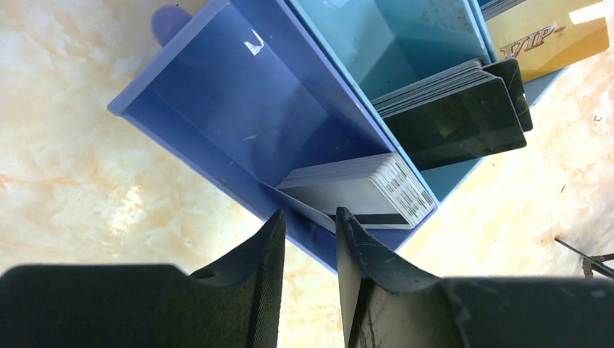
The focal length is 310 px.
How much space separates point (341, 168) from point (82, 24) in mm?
154

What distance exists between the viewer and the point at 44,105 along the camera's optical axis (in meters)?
0.161

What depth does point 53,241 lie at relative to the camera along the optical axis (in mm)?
184

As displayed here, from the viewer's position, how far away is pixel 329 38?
204 mm

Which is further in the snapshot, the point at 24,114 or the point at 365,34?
the point at 365,34

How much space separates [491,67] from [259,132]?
14.0 cm

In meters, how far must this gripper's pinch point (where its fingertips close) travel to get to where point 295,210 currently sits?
0.072

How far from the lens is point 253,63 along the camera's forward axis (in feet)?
0.623

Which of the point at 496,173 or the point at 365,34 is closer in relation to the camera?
the point at 365,34

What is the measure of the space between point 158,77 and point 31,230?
11.5 cm

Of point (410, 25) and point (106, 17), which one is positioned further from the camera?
point (410, 25)

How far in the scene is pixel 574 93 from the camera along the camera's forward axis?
0.333 m

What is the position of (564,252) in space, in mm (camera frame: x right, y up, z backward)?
(370, -115, -453)

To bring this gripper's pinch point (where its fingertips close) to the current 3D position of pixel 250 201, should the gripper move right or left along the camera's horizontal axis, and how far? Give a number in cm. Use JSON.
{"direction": "left", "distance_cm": 3.0}

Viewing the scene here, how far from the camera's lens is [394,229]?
0.667 feet

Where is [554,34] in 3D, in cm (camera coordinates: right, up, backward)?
(14.6, 8.4, -18.6)

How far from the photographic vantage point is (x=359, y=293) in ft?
0.246

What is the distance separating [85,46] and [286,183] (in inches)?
5.31

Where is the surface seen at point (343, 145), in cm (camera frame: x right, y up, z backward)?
(2.3, 2.1, -23.3)

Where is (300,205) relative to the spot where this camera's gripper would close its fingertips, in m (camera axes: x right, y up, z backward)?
(-0.008, -0.001, -0.058)

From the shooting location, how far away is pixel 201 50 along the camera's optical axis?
177mm

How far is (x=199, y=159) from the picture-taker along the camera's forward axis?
5.64 inches

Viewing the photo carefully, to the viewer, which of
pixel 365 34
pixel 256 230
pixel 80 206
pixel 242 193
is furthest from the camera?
pixel 256 230

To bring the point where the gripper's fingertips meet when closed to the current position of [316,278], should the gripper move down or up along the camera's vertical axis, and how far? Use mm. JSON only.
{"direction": "down", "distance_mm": 74}

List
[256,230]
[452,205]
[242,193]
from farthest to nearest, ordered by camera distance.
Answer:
1. [452,205]
2. [256,230]
3. [242,193]

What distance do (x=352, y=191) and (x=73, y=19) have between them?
0.553ft

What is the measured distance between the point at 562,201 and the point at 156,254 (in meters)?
0.473
